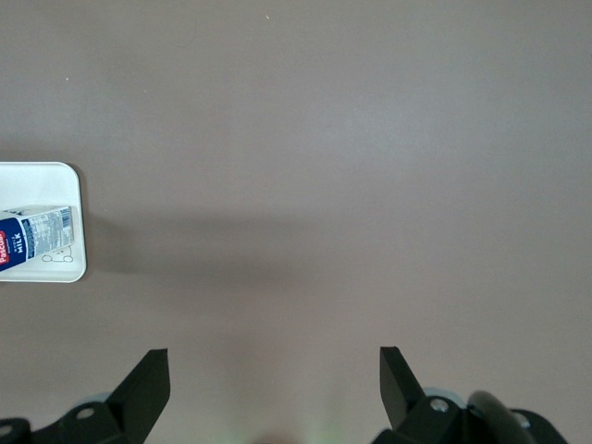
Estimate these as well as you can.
Guess how far the milk is from the lens. (Use "null" if it's out of view.)
Answer: 549 mm
At what distance from the camera does point x=176, y=148 appear?
Answer: 619 mm
Where in the image do you see the tray, and how far from the camera (in mm)? (Use "null" if it's out of view.)
Answer: x=45, y=181, 636 mm
